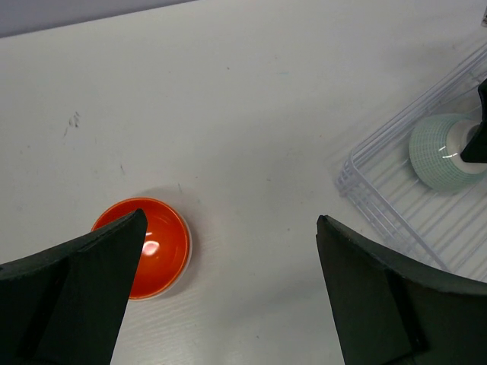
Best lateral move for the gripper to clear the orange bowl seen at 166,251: right.
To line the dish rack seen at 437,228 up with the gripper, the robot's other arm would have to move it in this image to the left.
